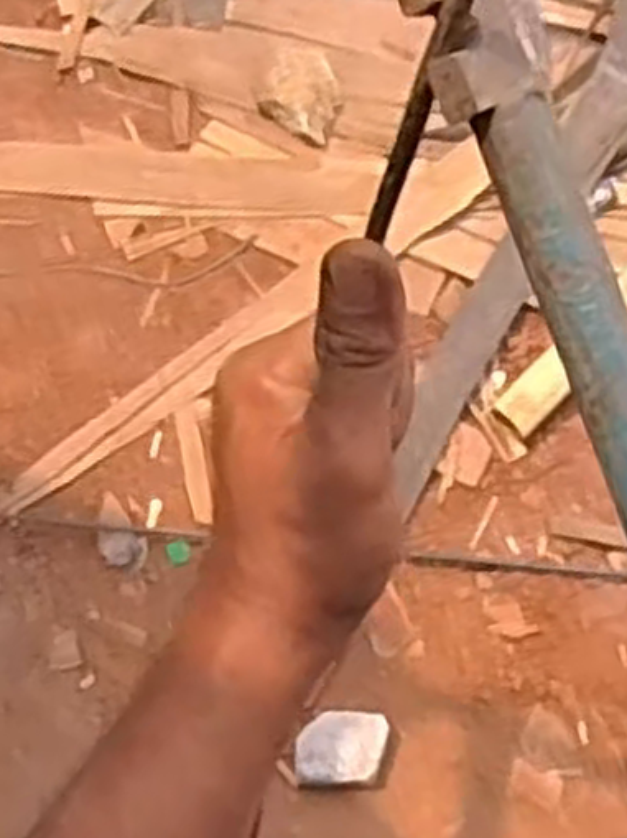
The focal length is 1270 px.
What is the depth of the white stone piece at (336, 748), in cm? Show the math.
Edge pixels: (293, 747), (388, 747)
Actual size ≈ 10.2 cm
Apparent size = 388 - 293 = 95 px
Distance = focal length · actual size / apparent size = 1270 · 10.2 / 95 = 136.4 cm
